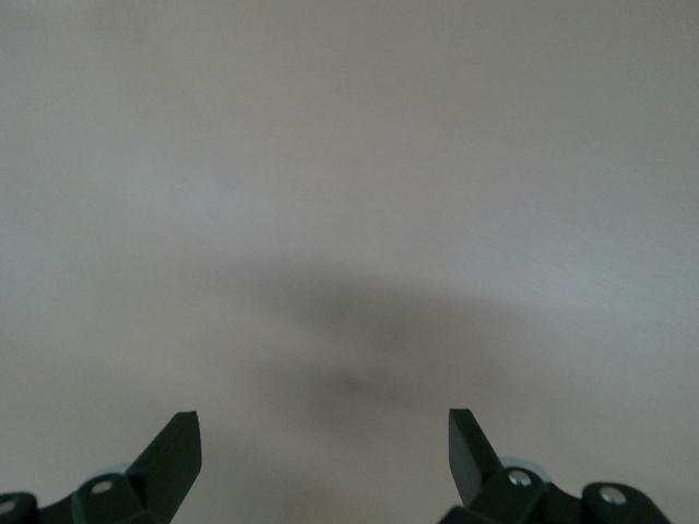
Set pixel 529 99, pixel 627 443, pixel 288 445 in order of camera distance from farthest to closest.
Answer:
1. pixel 288 445
2. pixel 529 99
3. pixel 627 443

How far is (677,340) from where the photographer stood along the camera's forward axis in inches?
10.08

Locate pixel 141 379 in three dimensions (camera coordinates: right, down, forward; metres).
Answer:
(-0.194, 0.107, 0.387)

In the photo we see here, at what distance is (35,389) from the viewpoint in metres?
0.43

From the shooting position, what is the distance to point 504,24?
0.30m

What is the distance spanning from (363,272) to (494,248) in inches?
3.82

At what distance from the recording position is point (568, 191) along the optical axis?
0.28 m

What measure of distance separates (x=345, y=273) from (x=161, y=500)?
0.23 meters

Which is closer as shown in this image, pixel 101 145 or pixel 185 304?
pixel 185 304

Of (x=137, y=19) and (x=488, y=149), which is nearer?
(x=488, y=149)

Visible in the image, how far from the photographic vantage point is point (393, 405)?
0.31 m

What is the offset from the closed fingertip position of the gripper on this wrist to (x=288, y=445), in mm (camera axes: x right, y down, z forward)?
(-40, 85, 171)

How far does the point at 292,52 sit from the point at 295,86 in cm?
3.1

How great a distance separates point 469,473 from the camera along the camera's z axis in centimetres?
12.2

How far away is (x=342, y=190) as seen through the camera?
1.095 ft

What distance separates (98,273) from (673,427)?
1.575ft

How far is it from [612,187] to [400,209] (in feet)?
0.46

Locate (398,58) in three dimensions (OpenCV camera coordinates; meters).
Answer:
(0.035, -0.159, 0.326)

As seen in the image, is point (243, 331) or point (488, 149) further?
point (243, 331)

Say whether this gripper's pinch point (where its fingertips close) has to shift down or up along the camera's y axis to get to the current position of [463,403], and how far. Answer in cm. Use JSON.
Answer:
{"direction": "down", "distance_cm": 3.8}

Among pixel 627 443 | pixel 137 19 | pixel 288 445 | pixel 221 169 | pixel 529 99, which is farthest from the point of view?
pixel 137 19

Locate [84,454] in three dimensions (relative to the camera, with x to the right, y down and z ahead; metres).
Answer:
(-0.258, 0.184, 0.403)

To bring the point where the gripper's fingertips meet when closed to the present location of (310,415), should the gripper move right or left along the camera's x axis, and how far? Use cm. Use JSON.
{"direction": "left", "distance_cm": 2.2}

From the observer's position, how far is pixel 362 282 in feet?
1.06

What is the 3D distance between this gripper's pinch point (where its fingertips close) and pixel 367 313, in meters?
0.16

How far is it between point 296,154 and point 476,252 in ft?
0.54

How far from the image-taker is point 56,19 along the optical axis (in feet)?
1.51
